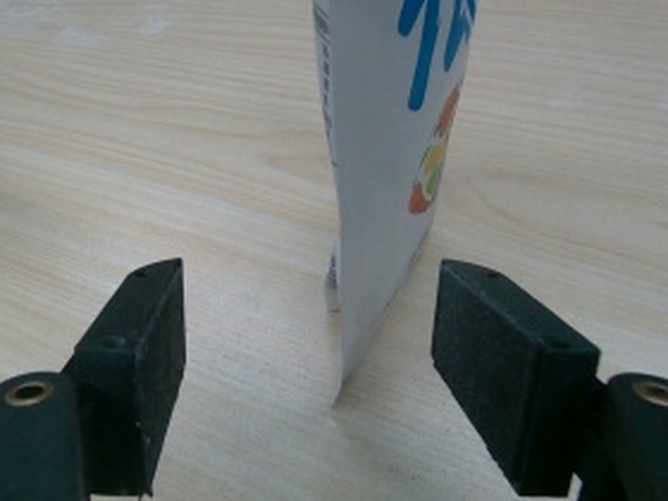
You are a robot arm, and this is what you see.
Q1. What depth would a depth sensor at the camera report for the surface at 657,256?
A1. About 7.9 inches.

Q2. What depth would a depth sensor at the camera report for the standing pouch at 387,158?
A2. About 4.1 inches.

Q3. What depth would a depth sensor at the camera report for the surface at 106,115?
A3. About 10.4 inches.

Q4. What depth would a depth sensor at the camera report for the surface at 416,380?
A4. About 6.5 inches.

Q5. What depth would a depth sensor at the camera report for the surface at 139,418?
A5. About 2.7 inches.

